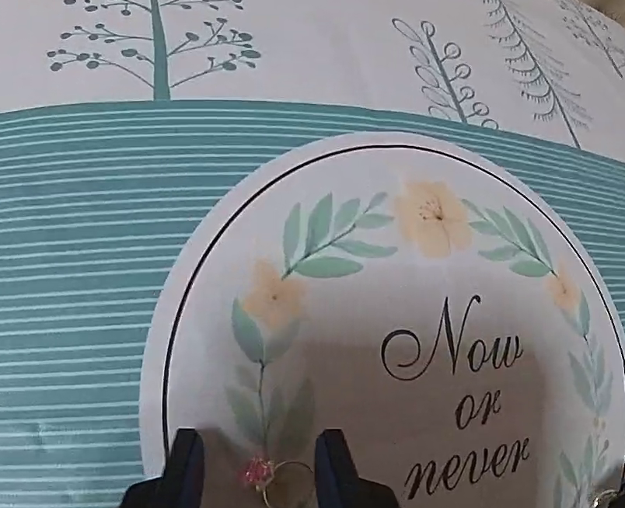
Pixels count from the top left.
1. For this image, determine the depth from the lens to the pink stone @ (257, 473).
That's 12.2 centimetres.
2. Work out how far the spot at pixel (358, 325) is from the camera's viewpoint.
The depth is 14.9 centimetres.
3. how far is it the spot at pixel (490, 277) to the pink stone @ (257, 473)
My estimate is 11.0 centimetres.
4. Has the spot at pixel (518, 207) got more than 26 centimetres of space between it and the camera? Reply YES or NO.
NO
